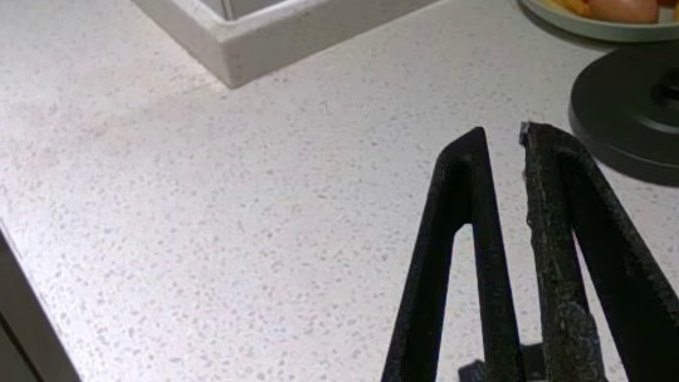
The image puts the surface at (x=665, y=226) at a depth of 44.8 cm.
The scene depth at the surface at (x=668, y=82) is 50.2 cm.
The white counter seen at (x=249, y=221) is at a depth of 50.2 cm.
